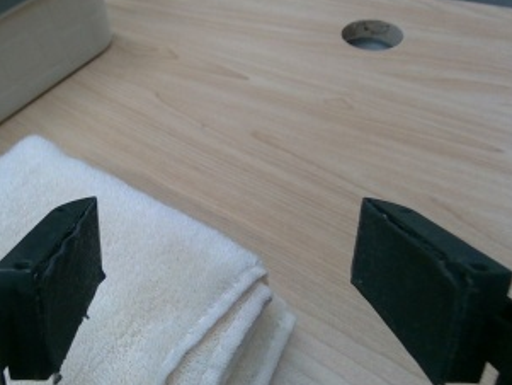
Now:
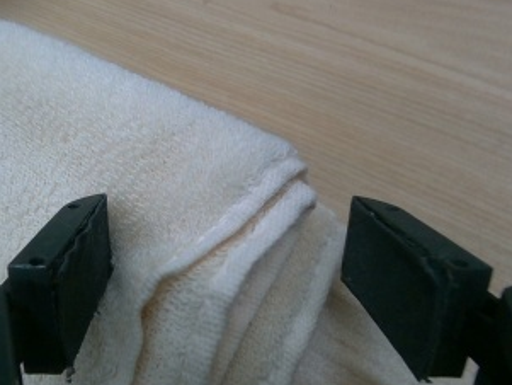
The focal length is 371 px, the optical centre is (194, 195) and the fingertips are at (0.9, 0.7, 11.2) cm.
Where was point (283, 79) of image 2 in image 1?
[258, 194]
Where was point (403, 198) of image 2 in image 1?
[337, 291]
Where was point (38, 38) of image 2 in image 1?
[93, 172]
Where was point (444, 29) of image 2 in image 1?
[373, 164]
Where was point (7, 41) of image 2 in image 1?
[73, 174]
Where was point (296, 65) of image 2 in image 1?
[268, 184]
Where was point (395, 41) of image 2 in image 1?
[339, 170]
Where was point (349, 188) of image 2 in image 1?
[301, 282]
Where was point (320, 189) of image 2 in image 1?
[280, 282]
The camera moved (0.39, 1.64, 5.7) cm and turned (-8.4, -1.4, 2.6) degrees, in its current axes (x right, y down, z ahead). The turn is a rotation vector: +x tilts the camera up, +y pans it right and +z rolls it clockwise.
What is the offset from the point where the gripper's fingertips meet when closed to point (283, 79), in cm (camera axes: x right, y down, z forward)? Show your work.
Same point in image 1: (258, 194)
Lens distortion: small
Without the rotation = (258, 194) rotated by (8.4, 1.4, -2.6) degrees = (267, 136)
Disparity in y = 136 - 79 = 57 px
Pixels from centre = 136 - 195 = -59 px
Depth = (focal length · move down - pixels from centre · move ahead) / disparity = (371 · 1.64 - (-59) · 5.7) / 57 = (608.44 - (-336.3)) / 57 = 944.74 / 57 = 16.6 cm
Right of the camera = (x - centre x) · depth / focal length = (283 - 194) · 16.6 / 371 = 4.0 cm
Down from the camera = (y - centre y) · depth / focal length = (79 - 195) · 16.6 / 371 = -5.2 cm
From the fingertips = (right, down, depth) - fingertips = (4.0, -5.2, 16.6) - (0.9, 0.7, 11.2) = (3.1, -5.9, 5.4) cm
Is that point where the fingertips would close? no
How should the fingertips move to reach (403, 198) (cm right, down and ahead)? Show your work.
Same point in image 1: (337, 291)
Lens distortion: small
Without the rotation = (337, 291) rotated by (8.4, 1.4, -2.6) degrees = (347, 229)
Disparity in x = 347 - 403 = -56 px
Pixels from centre = 347 - 194 = 153 px
Depth = (focal length · move right - pixels from centre · move ahead) / disparity = (371 · 0.39 - 153 · 5.7) / (-56) = (144.69 - 872.1) / (-56) = -727.41 / (-56) = 13.0 cm
Right of the camera = (x - centre x) · depth / focal length = (403 - 194) · 13.0 / 371 = 7.3 cm
Down from the camera = (y - centre y) · depth / focal length = (198 - 195) · 13.0 / 371 = 0.1 cm
From the fingertips = (right, down, depth) - fingertips = (7.3, 0.1, 13.0) - (0.9, 0.7, 11.2) = (6.4, -0.6, 1.8) cm
Is that point where the fingertips would close? no
